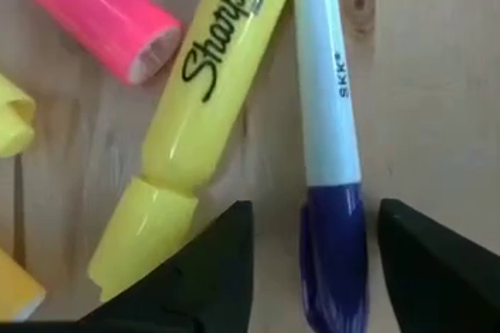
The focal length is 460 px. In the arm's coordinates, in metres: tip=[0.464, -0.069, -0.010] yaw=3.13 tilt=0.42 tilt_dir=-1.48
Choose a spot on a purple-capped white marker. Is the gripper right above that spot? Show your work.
Purple-capped white marker: pixel (329, 234)
Going straight down, the gripper lands at: (324, 225)
Offset right in the image ≈ 0.000 m
Offset up in the image ≈ 0.000 m
Image right, in the arm's axes = (cos(yaw), sin(yaw)) = (cos(3.13), sin(3.13)) = (-1.000, 0.012)
Image up, in the arm's axes = (-sin(yaw), cos(yaw)) = (-0.012, -1.000)
Move = offset right * image right + offset up * image up = 0.000 * (-1.000, 0.012) + 0.000 * (-0.012, -1.000) = (0.000, 0.000) m
New position = tip + move = (0.464, -0.069) + (0.000, 0.000) = (0.464, -0.069) m
Length of the move = sqrt(0.000^2 + 0.000^2) = 0.000 m
Lined up (within 0.02 m)? 0.000 < 0.02, so yes
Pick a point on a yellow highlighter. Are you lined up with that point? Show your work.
Yellow highlighter: pixel (206, 71)
Going straight down, the gripper lands at: (324, 225)
Offset right in the image ≈ -0.024 m
Offset up in the image ≈ 0.033 m
Image right, in the arm's axes = (cos(yaw), sin(yaw)) = (cos(3.13), sin(3.13)) = (-1.000, 0.012)
Image up, in the arm's axes = (-sin(yaw), cos(yaw)) = (-0.012, -1.000)
Move = offset right * image right + offset up * image up = -0.024 * (-1.000, 0.012) + 0.033 * (-0.012, -1.000) = (0.024, -0.033) m
New position = tip + move = (0.464, -0.069) + (0.024, -0.033) = (0.488, -0.102) m
Length of the move = sqrt(0.024^2 + (-0.033)^2) = 0.041 m
Lined up (within 0.02 m)? 0.041 >= 0.02, so no
